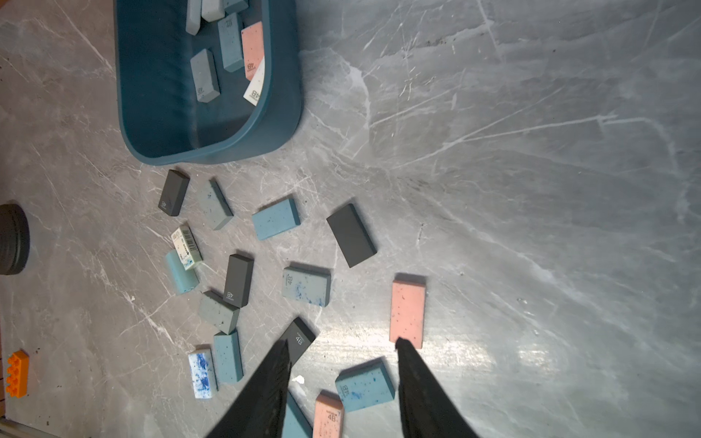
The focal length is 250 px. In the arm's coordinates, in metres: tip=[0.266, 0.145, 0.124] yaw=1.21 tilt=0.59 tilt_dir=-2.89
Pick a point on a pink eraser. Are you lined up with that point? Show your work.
Pink eraser: pixel (407, 292)
Where the gripper would land: (392, 285)
Gap right in the image ≈ 0.011 m
Gap up in the image ≈ -0.004 m
Image right, in the arm's axes = (cos(yaw), sin(yaw)) = (cos(1.21), sin(1.21)) = (0.353, 0.936)
Image up, in the arm's axes = (-sin(yaw), cos(yaw)) = (-0.936, 0.353)
Move = gap right × image right + gap up × image up = 0.011 × (0.353, 0.936) + (-0.004) × (-0.936, 0.353) = (0.008, 0.009) m
Goal = tip + move = (0.266, 0.145) + (0.008, 0.009) = (0.274, 0.154) m
Distance to move = √(0.008² + 0.009²) = 0.012 m
Lined up (within 0.02 m)? 0.012 < 0.02, so yes
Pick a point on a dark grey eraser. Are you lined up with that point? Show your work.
Dark grey eraser: pixel (239, 271)
Where the gripper would land: (392, 285)
Gap right in the image ≈ -0.150 m
Gap up in the image ≈ -0.001 m
Image right, in the arm's axes = (cos(yaw), sin(yaw)) = (cos(1.21), sin(1.21)) = (0.353, 0.936)
Image up, in the arm's axes = (-sin(yaw), cos(yaw)) = (-0.936, 0.353)
Move = gap right × image right + gap up × image up = -0.150 × (0.353, 0.936) + (-0.001) × (-0.936, 0.353) = (-0.052, -0.141) m
Goal = tip + move = (0.266, 0.145) + (-0.052, -0.141) = (0.214, 0.004) m
Distance to move = √((-0.052)² + (-0.141)²) = 0.150 m
Lined up (within 0.02 m)? 0.150 ≥ 0.02, so no
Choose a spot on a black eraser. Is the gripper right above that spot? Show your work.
Black eraser: pixel (176, 180)
Where the gripper would land: (392, 285)
Gap right in the image ≈ -0.239 m
Gap up in the image ≈ 0.087 m
Image right, in the arm's axes = (cos(yaw), sin(yaw)) = (cos(1.21), sin(1.21)) = (0.353, 0.936)
Image up, in the arm's axes = (-sin(yaw), cos(yaw)) = (-0.936, 0.353)
Move = gap right × image right + gap up × image up = -0.239 × (0.353, 0.936) + 0.087 × (-0.936, 0.353) = (-0.166, -0.193) m
Goal = tip + move = (0.266, 0.145) + (-0.166, -0.193) = (0.100, -0.048) m
Distance to move = √((-0.166)² + (-0.193)²) = 0.255 m
Lined up (within 0.02 m)? 0.255 ≥ 0.02, so no
